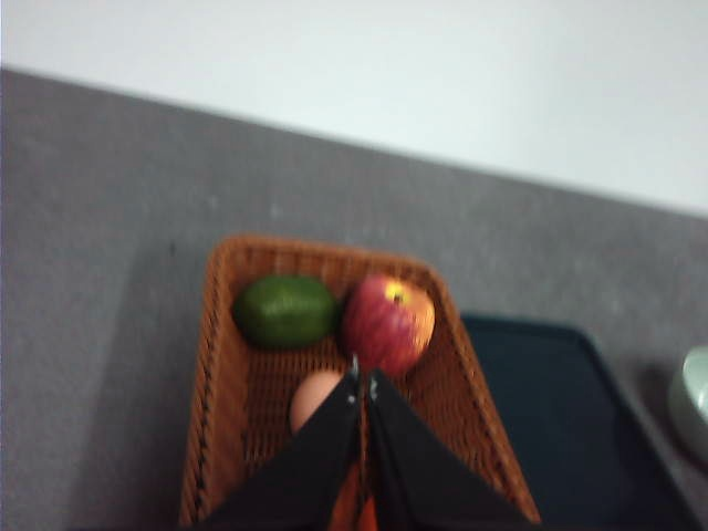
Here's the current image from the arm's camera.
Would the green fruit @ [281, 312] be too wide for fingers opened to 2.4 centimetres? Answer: Yes
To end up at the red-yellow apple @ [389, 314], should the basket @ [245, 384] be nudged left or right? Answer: Right
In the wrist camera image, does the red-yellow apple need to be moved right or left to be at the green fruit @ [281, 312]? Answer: Left
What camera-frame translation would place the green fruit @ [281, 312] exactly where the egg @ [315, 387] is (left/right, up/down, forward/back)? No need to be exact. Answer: 3 centimetres right / 5 centimetres down / 3 centimetres back
